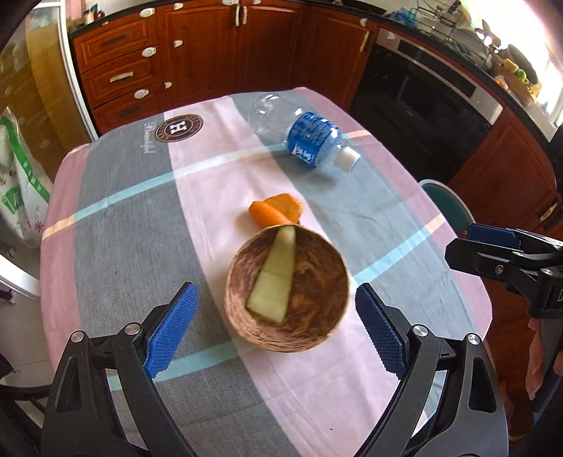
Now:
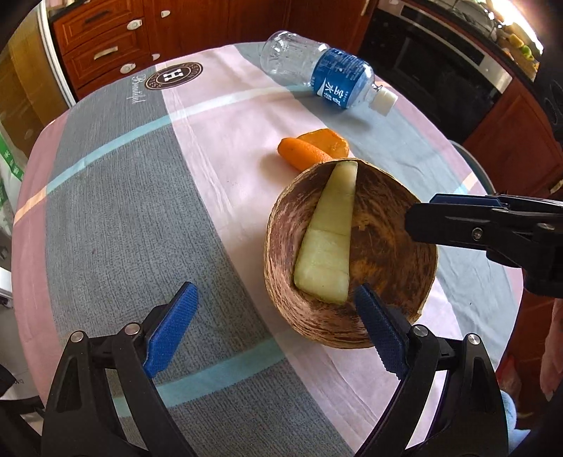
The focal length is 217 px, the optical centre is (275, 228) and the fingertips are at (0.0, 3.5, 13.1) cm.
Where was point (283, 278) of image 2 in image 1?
[239, 302]
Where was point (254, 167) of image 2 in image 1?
[232, 222]
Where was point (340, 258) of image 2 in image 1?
[281, 292]
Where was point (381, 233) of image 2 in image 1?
[316, 276]
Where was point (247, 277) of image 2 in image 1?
[217, 300]
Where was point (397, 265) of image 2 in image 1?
[325, 299]
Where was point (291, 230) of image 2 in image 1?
[249, 271]
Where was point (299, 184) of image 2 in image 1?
[253, 242]
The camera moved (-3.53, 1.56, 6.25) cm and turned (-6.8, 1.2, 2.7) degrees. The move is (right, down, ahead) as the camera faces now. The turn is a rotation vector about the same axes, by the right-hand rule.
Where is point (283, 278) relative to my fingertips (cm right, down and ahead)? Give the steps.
Match in image 1: (239, 302)
Lens distortion: small
Corrected for the turn = (239, 302) rotated by (6.8, -1.2, -2.7) degrees = (238, 276)
Parallax in x = 238 - 283 = -45 px
Pixels from centre = 238 - 275 = -37 px
Depth = (focal length · move right - pixels from centre · move ahead) / parallax = (217 · (-3.53) - (-37) · 6.25) / (-45) = (-766.01 - (-231.25)) / (-45) = -534.76 / (-45) = 11.9 cm
Right of the camera = (x - centre x) · depth / focal length = (283 - 275) · 11.9 / 217 = 0.4 cm
Down from the camera = (y - centre y) · depth / focal length = (278 - 228) · 11.9 / 217 = 2.7 cm
From the fingertips = (right, down, depth) - fingertips = (0.4, 2.7, 11.9) - (0.0, 3.5, 13.1) = (0.4, -0.8, -1.2) cm
Would the fingertips close on that exact spot? yes
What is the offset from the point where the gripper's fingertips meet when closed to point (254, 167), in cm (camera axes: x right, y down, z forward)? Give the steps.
Match in image 1: (232, 222)
Lens distortion: too large to triangulate
Estimated depth ≈ 15.7 cm
Right of the camera ≈ -1.6 cm
Down from the camera ≈ -4.6 cm
From the fingertips = (right, down, depth) - fingertips = (-1.6, -4.6, 15.7) - (0.0, 3.5, 13.1) = (-1.6, -8.1, 2.6) cm
Would the fingertips close on that exact spot? no
